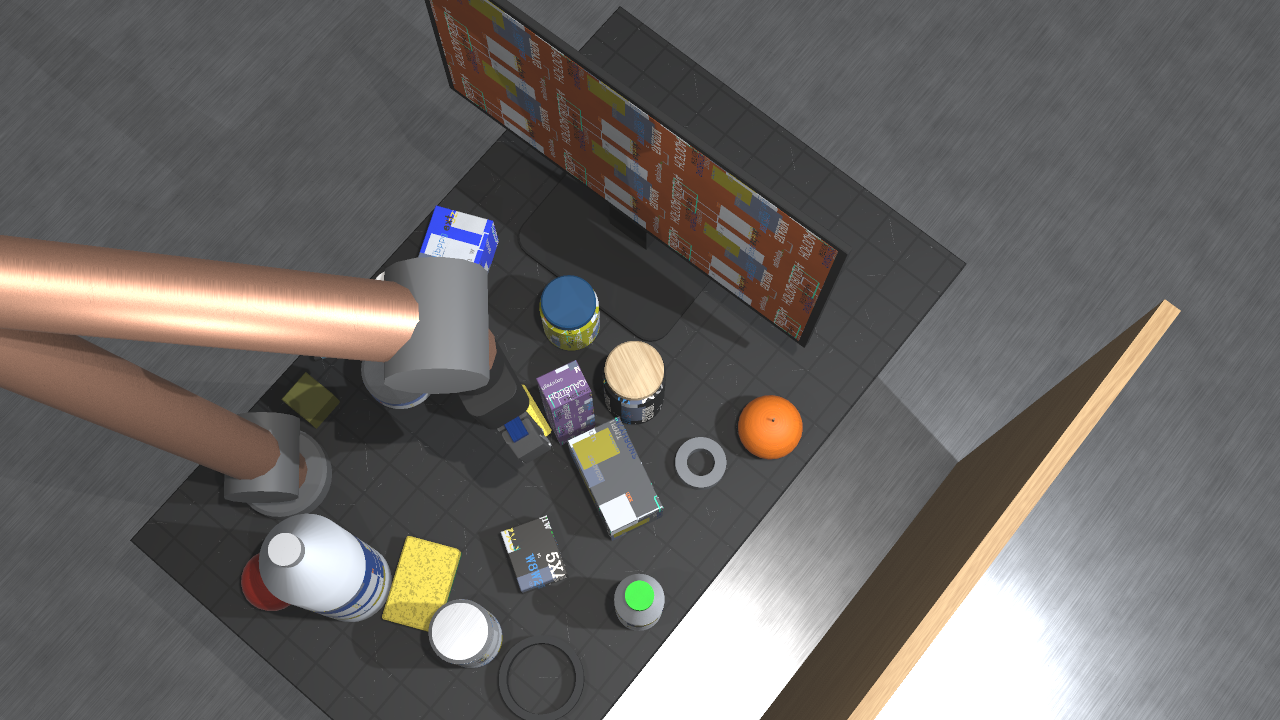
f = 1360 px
1. Which one's nearer, the spot at (656, 63) or the box at (567, 401)?
the box at (567, 401)
2. Which one's nearer, the spot at (1070, 547) or the jar at (634, 382)?
the jar at (634, 382)
3. Work out how far the spot at (605, 577) is from the camera's viewpoint.
about 1.54 metres
4. Please report the distance between the lens and the spot at (495, 620).
about 1.48 metres
